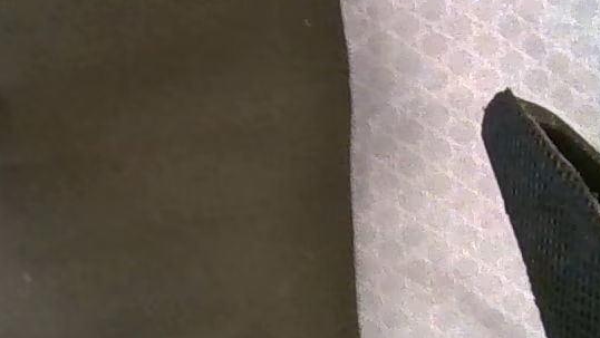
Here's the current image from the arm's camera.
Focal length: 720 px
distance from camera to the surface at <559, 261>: 10.6 cm
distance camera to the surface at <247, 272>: 13.3 cm
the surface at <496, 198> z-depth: 18.6 cm
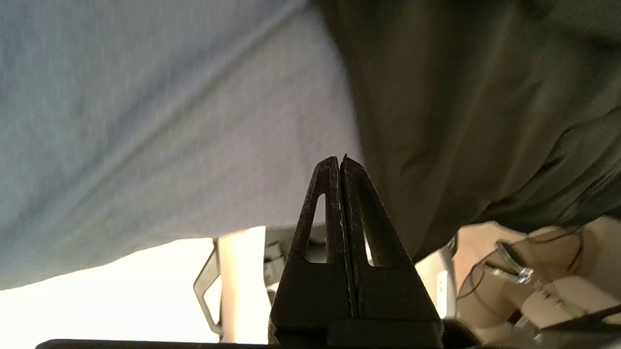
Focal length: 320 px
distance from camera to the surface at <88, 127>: 14.0 cm
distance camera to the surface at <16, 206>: 15.0 cm
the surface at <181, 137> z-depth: 15.5 cm
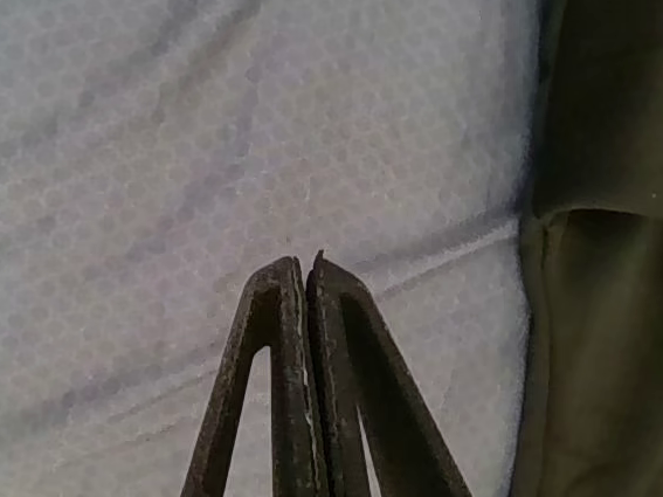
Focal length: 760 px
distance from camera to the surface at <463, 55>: 28.7 cm
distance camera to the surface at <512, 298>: 31.1 cm
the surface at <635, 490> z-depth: 33.0 cm
